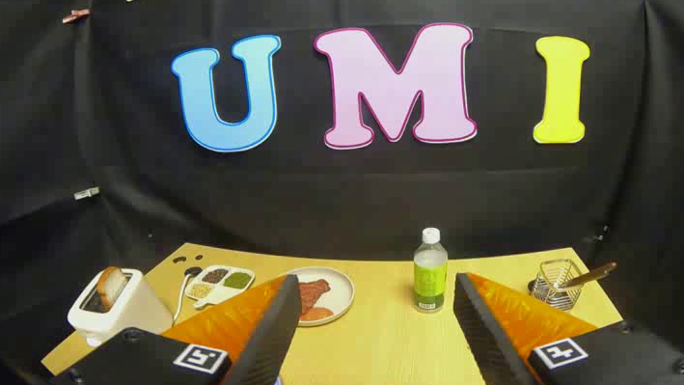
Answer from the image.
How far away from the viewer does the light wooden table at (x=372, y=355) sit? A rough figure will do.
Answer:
48 centimetres
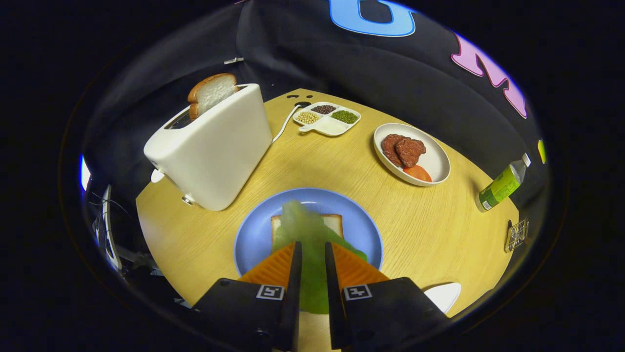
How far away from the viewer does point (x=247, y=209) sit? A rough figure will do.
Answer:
24 centimetres
